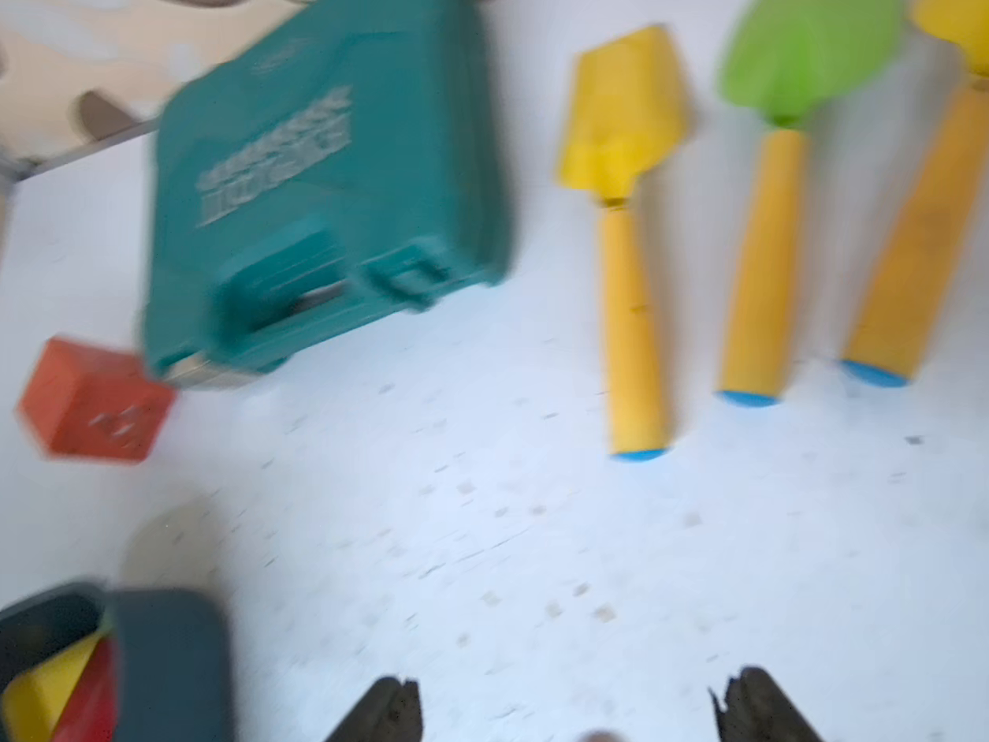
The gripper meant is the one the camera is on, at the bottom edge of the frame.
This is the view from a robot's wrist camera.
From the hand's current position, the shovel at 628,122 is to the right.
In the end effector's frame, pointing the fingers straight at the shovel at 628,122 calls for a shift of 0.03 meters to the right and 0.09 meters up.
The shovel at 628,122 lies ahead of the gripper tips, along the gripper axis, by 0.21 meters.
